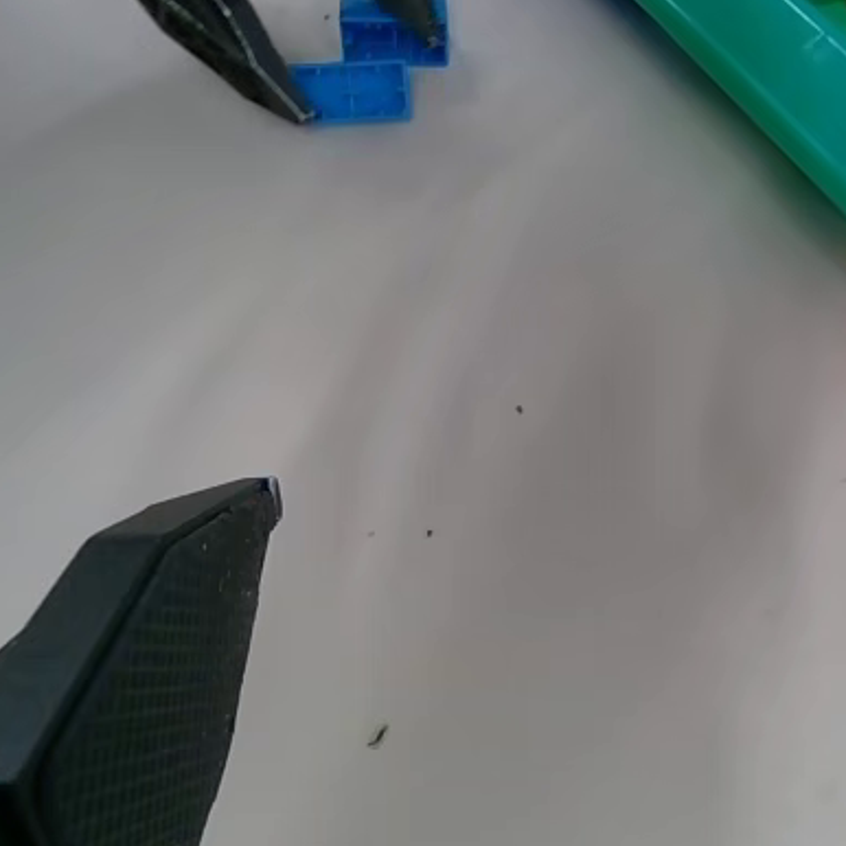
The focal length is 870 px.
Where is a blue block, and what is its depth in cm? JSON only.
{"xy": [367, 93], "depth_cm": 23.9}
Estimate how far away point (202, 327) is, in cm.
20.8
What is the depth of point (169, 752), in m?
0.071
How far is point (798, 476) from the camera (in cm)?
18.7
